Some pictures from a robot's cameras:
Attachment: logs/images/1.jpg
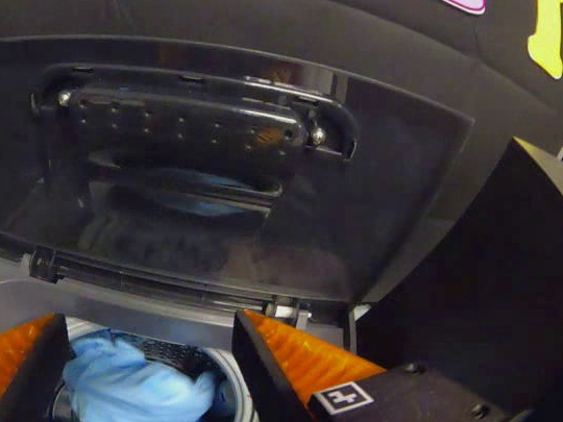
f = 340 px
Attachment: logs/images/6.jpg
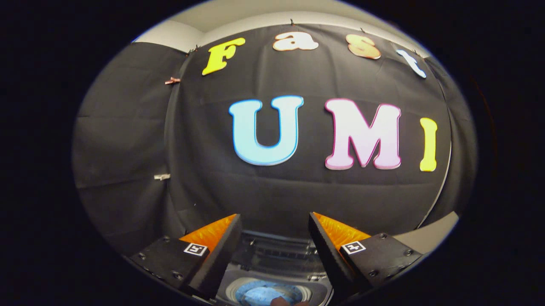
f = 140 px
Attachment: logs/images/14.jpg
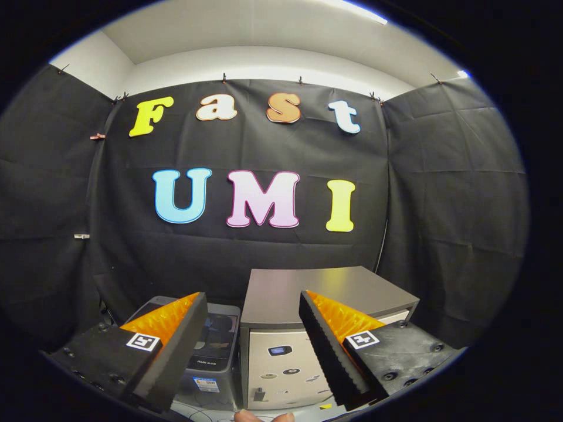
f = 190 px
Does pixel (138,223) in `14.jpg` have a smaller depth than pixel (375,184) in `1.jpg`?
nope
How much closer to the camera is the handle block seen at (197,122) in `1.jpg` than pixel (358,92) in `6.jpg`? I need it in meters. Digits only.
0.259
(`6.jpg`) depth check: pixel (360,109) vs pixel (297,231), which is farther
pixel (297,231)
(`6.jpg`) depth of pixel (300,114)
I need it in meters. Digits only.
0.521
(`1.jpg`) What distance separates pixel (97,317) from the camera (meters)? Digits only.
0.243
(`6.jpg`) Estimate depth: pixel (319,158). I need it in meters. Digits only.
0.525
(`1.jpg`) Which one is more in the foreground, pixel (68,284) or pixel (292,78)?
pixel (292,78)
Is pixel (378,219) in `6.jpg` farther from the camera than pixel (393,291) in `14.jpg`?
yep
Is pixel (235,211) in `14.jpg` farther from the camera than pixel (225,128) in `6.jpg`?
yep
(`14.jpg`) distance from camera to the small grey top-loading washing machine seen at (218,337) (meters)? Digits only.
0.446
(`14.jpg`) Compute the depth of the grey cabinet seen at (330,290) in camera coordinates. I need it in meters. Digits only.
0.408
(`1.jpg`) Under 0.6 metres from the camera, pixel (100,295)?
yep
